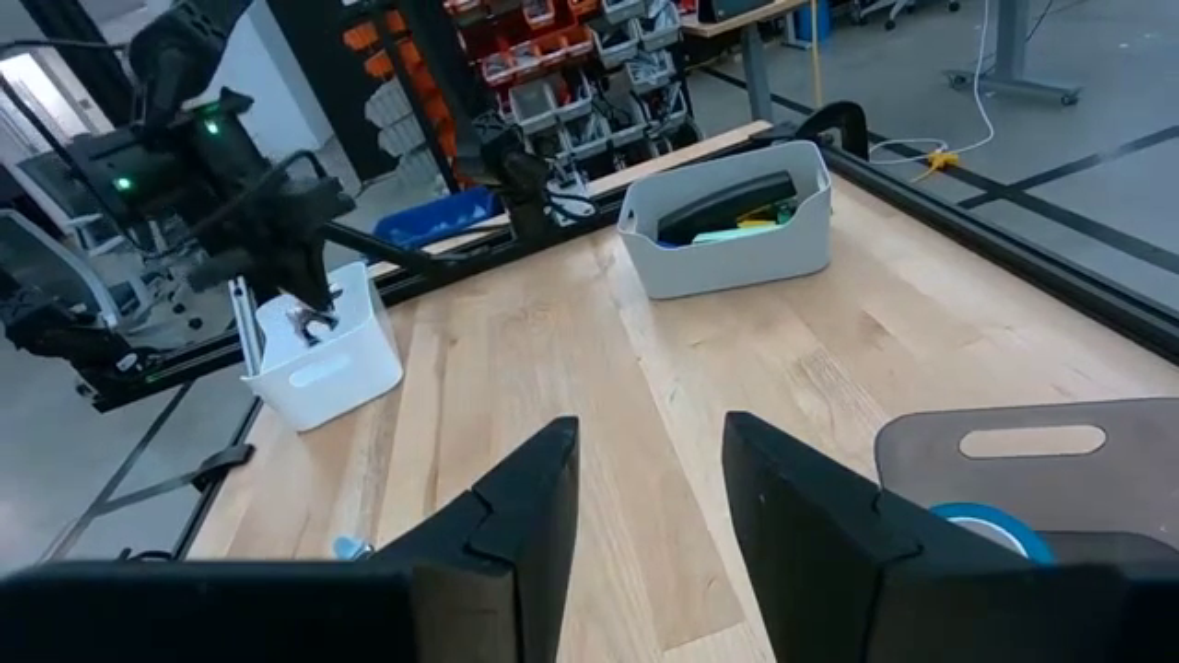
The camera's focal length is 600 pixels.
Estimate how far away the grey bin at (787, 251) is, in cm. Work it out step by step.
Physical size ≈ 18.2 cm
Edge pixels: (627, 249), (829, 200)
Size in pixels = sqrt((829 - 627)^2 + (249 - 200)^2) = 208 px
Depth = focal length * physical size / size in pixels = 600 * 18.2 / 208 = 52.5 cm
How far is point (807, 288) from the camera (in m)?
0.538
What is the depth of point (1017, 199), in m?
2.053
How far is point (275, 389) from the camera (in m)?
0.562
